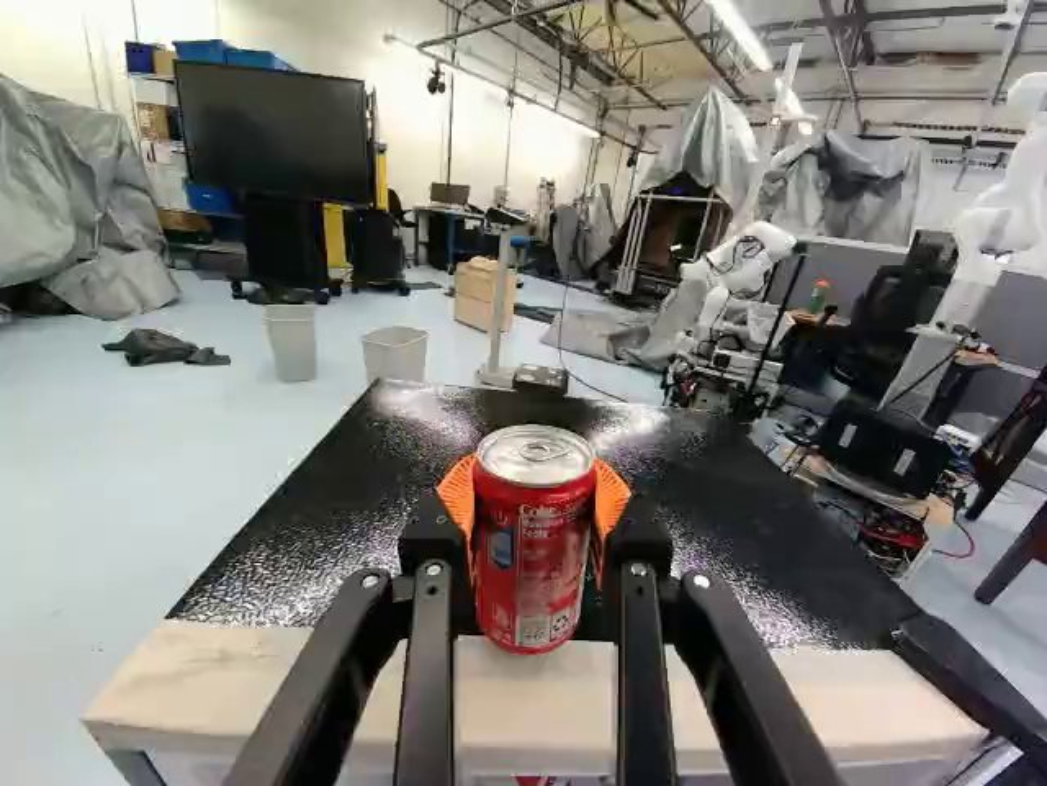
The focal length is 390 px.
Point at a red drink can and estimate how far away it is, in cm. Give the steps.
Location: (534, 565)
Opposite edges: (534, 424), (534, 650)
Size in pixels = 650 - 424 = 226 px
True size ≈ 11.3 cm
Depth = focal length * true size / size in pixels = 390 * 11.3 / 226 = 19.5 cm
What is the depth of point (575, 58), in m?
6.465
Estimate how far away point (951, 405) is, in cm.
212.6
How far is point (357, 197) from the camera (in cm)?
324.0
